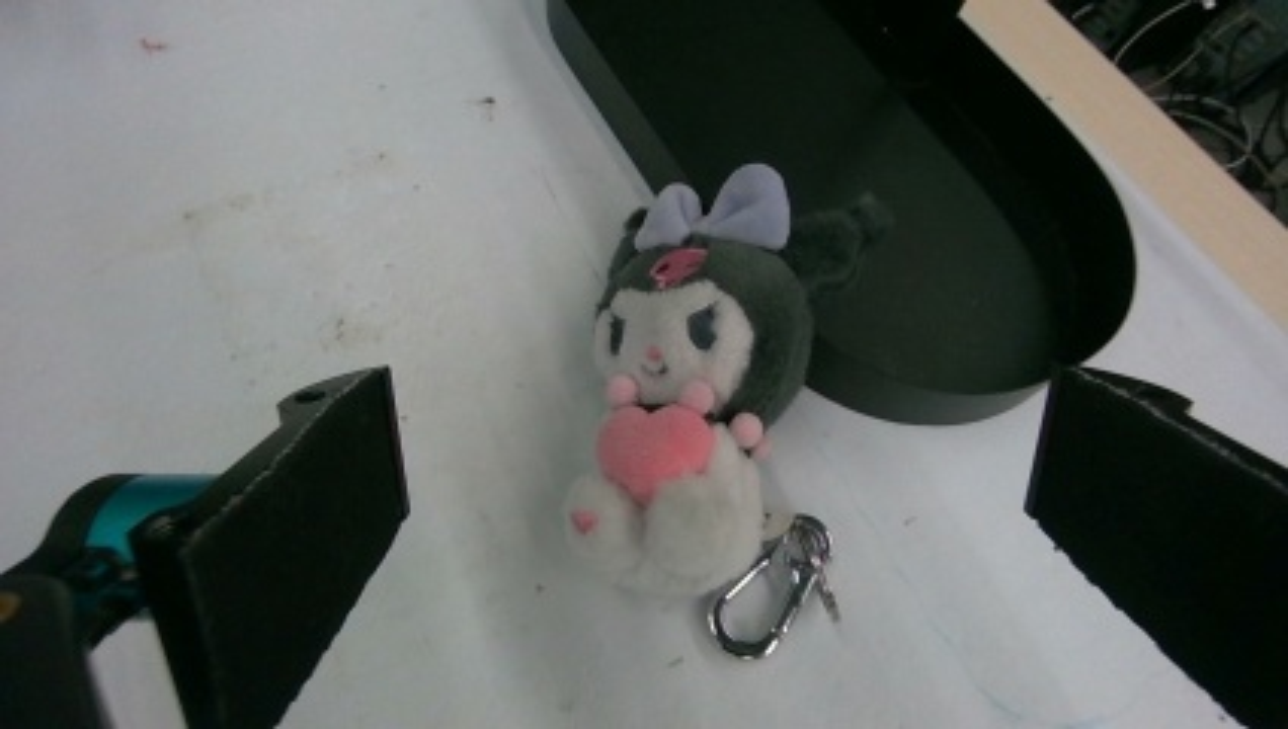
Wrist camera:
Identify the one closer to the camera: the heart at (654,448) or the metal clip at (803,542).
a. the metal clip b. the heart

b.

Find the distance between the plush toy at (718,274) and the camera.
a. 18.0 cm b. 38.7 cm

a.

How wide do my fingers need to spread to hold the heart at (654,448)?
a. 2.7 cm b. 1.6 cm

a.

